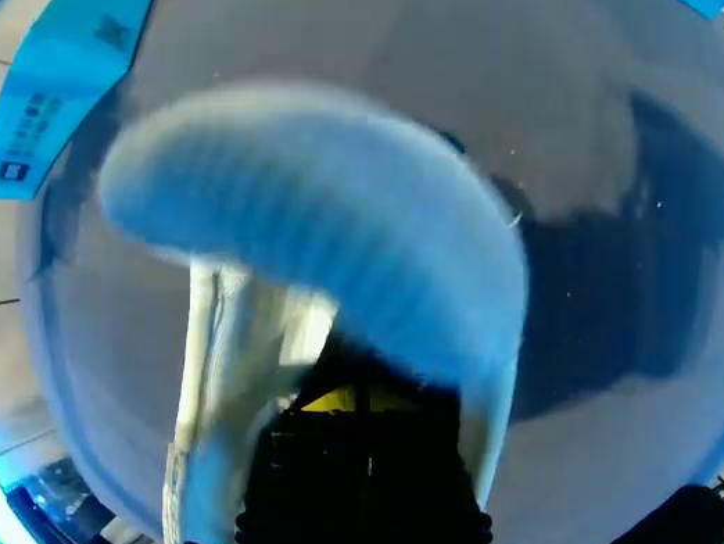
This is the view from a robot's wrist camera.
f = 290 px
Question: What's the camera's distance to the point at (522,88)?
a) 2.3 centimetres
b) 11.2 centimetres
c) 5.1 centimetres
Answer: b) 11.2 centimetres

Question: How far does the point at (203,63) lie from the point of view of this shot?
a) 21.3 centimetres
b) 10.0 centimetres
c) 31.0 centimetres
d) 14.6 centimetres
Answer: d) 14.6 centimetres

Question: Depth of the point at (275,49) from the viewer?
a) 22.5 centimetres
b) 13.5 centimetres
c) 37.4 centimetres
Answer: b) 13.5 centimetres

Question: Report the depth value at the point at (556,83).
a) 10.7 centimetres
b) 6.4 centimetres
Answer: a) 10.7 centimetres

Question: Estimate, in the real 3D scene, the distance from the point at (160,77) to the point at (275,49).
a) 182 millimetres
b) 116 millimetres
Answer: b) 116 millimetres

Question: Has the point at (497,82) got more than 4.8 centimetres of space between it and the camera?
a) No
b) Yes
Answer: b) Yes

